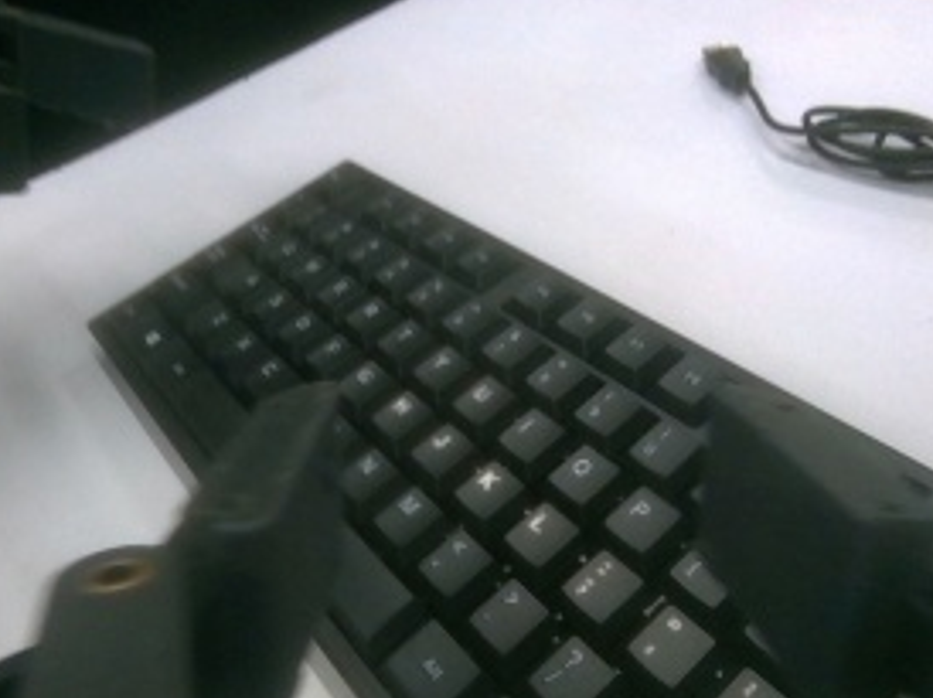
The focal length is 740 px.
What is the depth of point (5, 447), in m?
0.26
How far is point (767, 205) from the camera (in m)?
0.28
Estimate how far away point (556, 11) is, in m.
0.43
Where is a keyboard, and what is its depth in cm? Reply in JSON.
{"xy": [543, 648], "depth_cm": 15.8}
